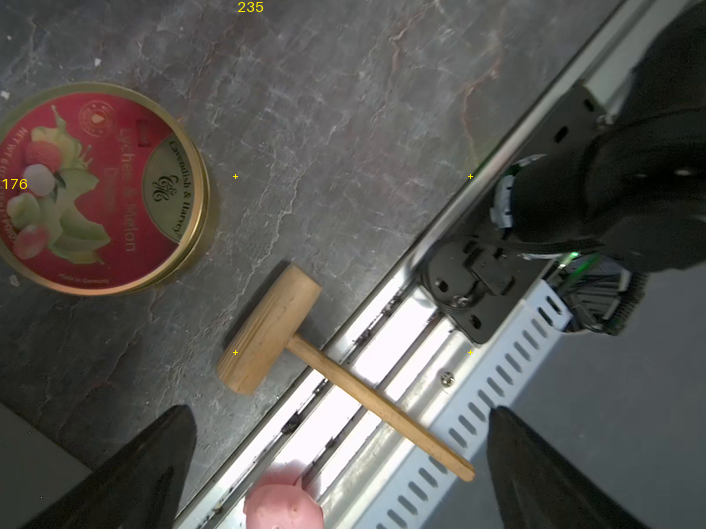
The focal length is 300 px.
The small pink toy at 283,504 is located 118 mm from the end effector's fingertips.
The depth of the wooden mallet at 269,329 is 168 mm.
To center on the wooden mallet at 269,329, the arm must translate left.
